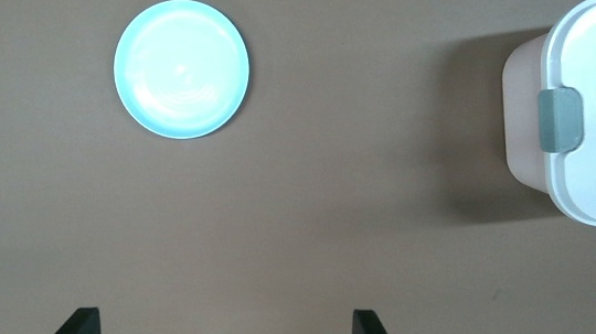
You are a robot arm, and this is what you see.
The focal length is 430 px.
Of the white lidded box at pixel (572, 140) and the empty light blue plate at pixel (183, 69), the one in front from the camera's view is the white lidded box.
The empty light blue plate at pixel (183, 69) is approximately 0.186m in width.
